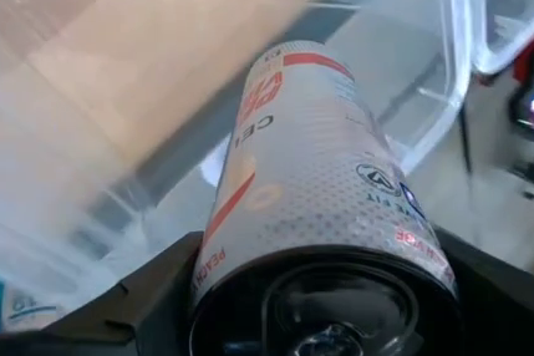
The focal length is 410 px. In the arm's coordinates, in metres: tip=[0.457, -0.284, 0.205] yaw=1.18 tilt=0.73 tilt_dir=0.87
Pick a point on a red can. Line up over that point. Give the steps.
Red can: pixel (320, 149)
Going straight down, the gripper lands at: (307, 257)
Gap right in the image ≈ 0.008 m
Gap up in the image ≈ 0.027 m
Image right, in the arm's axes = (cos(yaw), sin(yaw)) = (cos(1.18), sin(1.18)) = (0.381, 0.925)
Image up, in the arm's axes = (-sin(yaw), cos(yaw)) = (-0.925, 0.381)
Move = gap right * image right + gap up * image up = 0.008 * (0.381, 0.925) + 0.027 * (-0.925, 0.381) = (-0.022, 0.018) m
New position = tip + move = (0.457, -0.284) + (-0.022, 0.018) = (0.435, -0.266) m
Distance to move = sqrt((-0.022)^2 + 0.018^2) = 0.028 m
Lined up already (within 0.02 m)? 0.028 >= 0.02, so no
